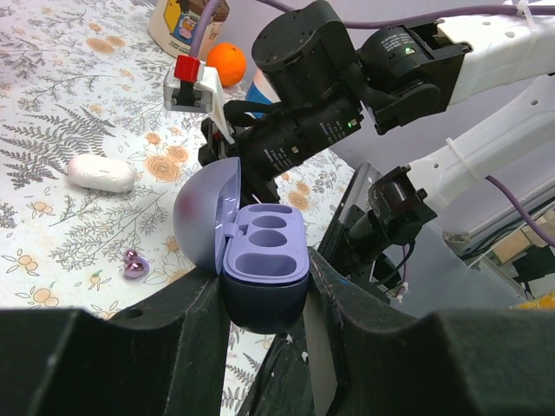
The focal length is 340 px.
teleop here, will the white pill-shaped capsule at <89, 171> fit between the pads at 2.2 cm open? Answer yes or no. no
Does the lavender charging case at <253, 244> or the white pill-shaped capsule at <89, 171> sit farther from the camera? white pill-shaped capsule
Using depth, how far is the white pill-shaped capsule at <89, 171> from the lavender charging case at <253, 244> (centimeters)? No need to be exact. 31
